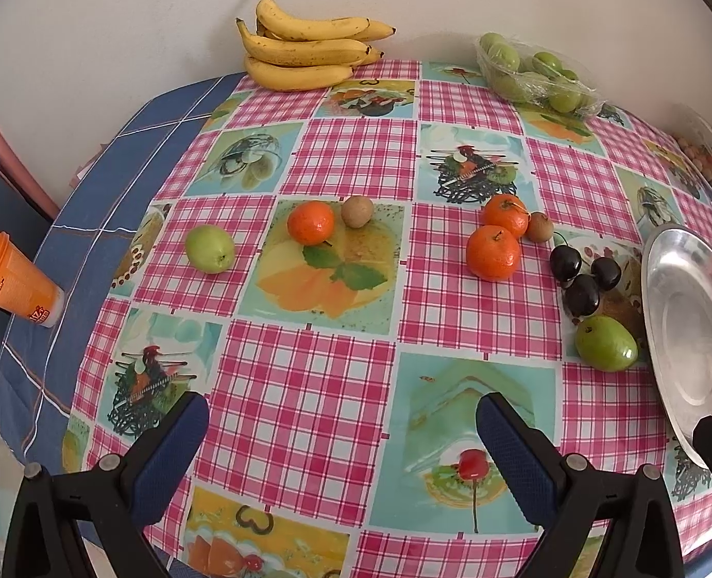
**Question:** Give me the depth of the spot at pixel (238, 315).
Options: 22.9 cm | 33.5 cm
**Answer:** 22.9 cm

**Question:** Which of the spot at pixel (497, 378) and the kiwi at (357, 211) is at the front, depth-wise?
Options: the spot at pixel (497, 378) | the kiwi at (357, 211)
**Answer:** the spot at pixel (497, 378)

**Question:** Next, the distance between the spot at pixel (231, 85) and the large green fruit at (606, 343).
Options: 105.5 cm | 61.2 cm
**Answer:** 61.2 cm

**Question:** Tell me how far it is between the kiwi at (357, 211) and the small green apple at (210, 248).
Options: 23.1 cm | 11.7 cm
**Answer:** 11.7 cm

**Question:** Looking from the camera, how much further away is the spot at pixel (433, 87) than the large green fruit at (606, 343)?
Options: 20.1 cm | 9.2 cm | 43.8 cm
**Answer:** 20.1 cm

